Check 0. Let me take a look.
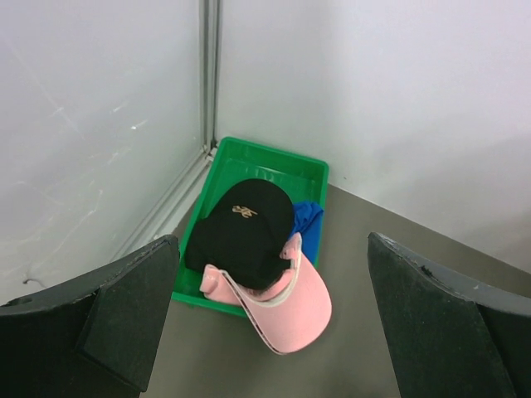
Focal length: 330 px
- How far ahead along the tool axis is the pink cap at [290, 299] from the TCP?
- 14.2 cm
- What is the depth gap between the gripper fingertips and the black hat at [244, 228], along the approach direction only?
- 24.2 cm
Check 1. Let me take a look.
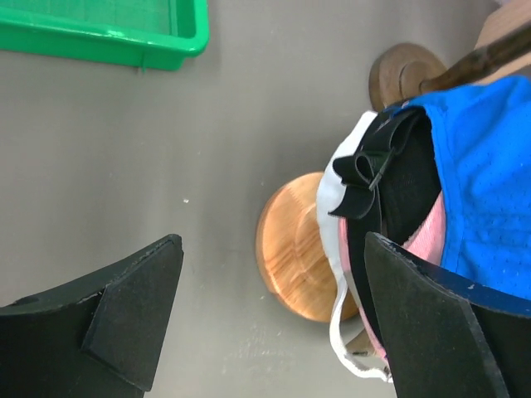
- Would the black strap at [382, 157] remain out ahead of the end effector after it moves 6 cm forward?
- no
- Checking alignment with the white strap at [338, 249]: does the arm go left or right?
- right
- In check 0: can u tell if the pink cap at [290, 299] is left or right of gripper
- right
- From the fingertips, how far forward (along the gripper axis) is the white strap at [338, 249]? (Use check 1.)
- 1.9 cm
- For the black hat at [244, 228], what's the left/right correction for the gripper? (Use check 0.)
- left by 4.6 cm
